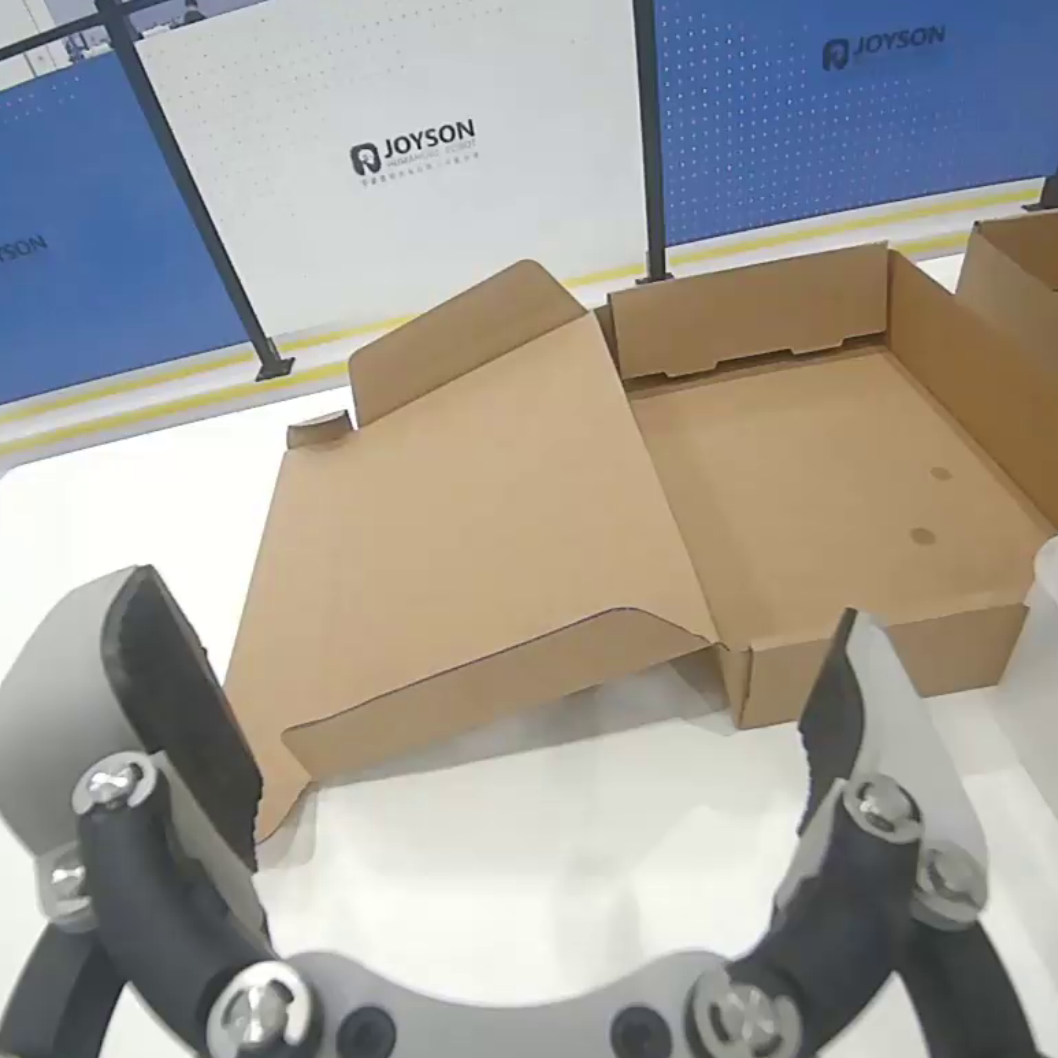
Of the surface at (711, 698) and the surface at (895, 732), the surface at (711, 698) is lower.
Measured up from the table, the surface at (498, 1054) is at 223mm.
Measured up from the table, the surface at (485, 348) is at 50mm.
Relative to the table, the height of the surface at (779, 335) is 23mm.
